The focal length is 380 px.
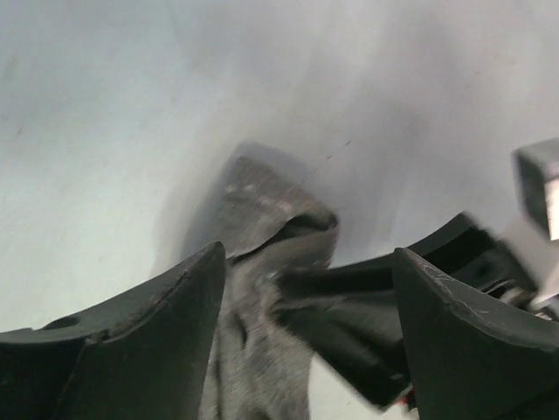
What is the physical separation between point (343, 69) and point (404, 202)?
0.117 meters

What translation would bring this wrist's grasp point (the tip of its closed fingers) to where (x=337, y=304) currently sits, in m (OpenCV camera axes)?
(0.019, 0.031, 0.045)

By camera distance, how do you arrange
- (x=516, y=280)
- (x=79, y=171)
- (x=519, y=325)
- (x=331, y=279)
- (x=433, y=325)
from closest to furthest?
(x=519, y=325) < (x=433, y=325) < (x=516, y=280) < (x=79, y=171) < (x=331, y=279)

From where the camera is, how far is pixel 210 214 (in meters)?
0.219

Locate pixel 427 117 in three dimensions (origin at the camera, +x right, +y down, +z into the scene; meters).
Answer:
(0.119, -0.074, 0.292)

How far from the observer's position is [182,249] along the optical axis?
215mm

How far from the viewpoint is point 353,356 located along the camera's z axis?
0.641 ft

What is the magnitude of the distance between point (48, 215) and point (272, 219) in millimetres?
106

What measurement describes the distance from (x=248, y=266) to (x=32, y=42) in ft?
0.462

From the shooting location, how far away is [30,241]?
180 mm

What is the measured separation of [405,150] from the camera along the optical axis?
0.287 m

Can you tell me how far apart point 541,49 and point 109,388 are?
455mm

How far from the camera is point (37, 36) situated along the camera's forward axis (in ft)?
0.549

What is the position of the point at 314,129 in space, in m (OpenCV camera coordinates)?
(0.023, -0.052, 0.242)

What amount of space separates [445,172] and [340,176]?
0.116 meters

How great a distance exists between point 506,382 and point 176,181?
0.179 metres

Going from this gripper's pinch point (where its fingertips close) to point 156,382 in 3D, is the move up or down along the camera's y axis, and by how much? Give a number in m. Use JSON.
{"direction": "down", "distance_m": 0.022}

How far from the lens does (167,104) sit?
197mm

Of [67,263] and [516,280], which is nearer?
[516,280]

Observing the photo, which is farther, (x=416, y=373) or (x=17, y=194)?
(x=17, y=194)

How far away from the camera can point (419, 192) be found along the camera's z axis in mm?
303

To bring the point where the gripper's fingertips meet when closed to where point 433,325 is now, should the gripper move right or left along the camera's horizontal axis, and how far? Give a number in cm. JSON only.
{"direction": "right", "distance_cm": 3.1}

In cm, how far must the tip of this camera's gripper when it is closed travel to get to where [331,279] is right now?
6.8

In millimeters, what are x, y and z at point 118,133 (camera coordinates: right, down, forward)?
(-78, -37, 189)

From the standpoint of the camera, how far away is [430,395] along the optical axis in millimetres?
103

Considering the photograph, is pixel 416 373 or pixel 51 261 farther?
pixel 51 261

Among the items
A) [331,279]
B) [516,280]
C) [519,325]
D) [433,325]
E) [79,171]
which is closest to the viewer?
[519,325]
